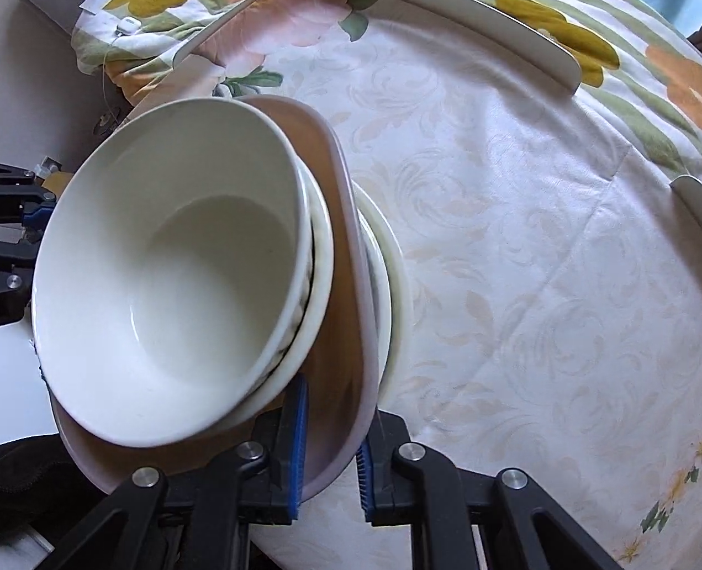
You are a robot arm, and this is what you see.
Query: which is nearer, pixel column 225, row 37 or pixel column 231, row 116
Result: pixel column 231, row 116
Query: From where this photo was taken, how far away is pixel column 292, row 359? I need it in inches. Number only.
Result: 3.7
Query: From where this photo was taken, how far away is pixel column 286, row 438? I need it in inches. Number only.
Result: 3.1
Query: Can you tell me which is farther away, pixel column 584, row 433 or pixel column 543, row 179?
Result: pixel column 543, row 179
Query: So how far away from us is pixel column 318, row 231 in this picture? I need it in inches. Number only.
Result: 4.0
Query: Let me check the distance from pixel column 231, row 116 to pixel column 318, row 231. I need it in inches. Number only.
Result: 2.2
